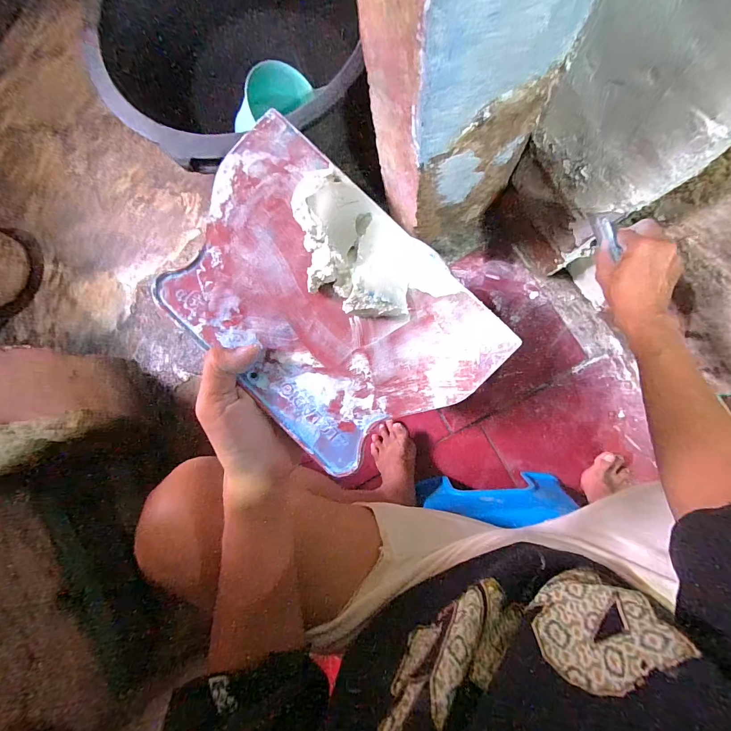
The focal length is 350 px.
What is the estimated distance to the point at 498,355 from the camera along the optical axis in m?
0.215

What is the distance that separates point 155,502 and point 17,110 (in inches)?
49.83

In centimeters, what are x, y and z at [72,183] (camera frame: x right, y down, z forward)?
(-70.8, -44.1, 85.6)

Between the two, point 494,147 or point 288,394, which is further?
point 494,147

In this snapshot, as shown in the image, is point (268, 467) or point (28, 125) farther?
point (28, 125)

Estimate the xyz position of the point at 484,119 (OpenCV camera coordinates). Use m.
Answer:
(0.137, -0.284, 0.408)

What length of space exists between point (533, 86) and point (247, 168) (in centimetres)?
36.1

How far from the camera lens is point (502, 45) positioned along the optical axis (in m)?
0.299

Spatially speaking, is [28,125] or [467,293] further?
[28,125]

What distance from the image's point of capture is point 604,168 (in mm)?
419

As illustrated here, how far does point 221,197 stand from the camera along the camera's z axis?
8.81 inches

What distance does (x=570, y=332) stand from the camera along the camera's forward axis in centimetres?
67.0

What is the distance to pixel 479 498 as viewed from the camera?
23.26 inches

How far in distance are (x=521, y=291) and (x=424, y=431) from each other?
1.099ft

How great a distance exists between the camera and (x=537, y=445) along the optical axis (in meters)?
0.683

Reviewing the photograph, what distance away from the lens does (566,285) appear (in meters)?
0.681

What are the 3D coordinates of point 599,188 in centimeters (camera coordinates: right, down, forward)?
(29.4, -22.2, 44.4)

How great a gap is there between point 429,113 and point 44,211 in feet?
3.238

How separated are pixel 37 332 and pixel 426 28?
98.3 cm

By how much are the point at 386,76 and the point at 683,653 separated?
0.528 m

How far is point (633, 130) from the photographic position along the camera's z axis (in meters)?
0.355

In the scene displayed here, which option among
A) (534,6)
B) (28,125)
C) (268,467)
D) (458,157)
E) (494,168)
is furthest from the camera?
(28,125)

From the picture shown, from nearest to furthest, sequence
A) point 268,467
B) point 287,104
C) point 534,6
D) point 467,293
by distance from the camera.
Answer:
point 467,293, point 268,467, point 534,6, point 287,104
